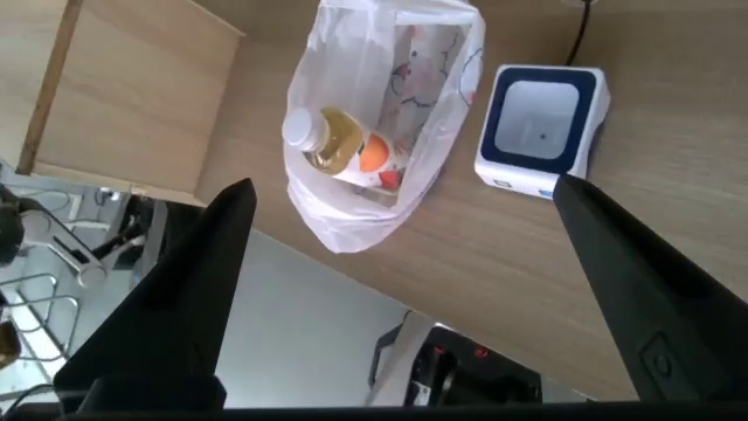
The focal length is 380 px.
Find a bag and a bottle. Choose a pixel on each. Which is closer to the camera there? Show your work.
Bag: pixel (390, 68), depth ≈ 49.2 cm
Bottle: pixel (346, 151), depth ≈ 37.0 cm
Depths: 37.0 < 49.2
Answer: bottle
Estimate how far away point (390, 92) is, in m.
0.50
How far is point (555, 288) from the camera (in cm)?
36.3
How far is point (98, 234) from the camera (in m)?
2.26
